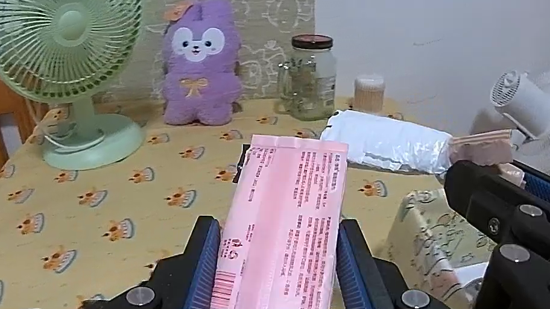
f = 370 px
Query: Is the width of the purple plush toy greater than 6 centimetres?
(A) No (B) Yes
Result: B
Query: Horizontally, relative to the green desk fan, is the purple plush toy left or right in the picture?
(A) right (B) left
Result: A
Query: Taking the green desk fan as the reference, is the purple plush toy closer or farther from the camera's point of view?
(A) closer (B) farther
Result: B
